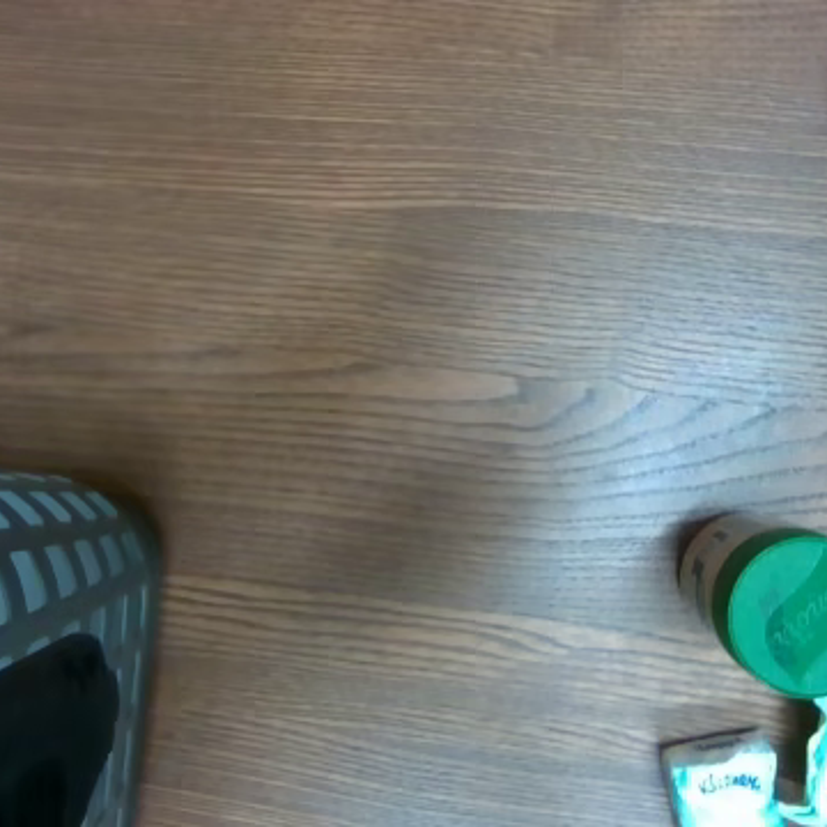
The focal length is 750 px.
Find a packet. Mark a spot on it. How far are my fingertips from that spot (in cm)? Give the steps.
Where the fingertips would meet: at (470, 679), depth: about 9.5 cm
Packet: at (717, 766), depth: about 35.3 cm
Forward = object depth - fingertip depth = 35.3 - 9.5 = 25.8 cm
Right of the fingertips: about 11.5 cm
Down from the fingertips: about 13.3 cm
Distance = sqrt(forward^2 + right^2 + down^2) = sqrt(25.8^2 + 11.5^2 + 13.3^2) = 31.2 cm
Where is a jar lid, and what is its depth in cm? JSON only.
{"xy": [809, 598], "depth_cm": 29.7}
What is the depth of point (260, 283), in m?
0.394
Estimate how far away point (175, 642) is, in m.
0.392
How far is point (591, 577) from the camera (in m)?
0.384
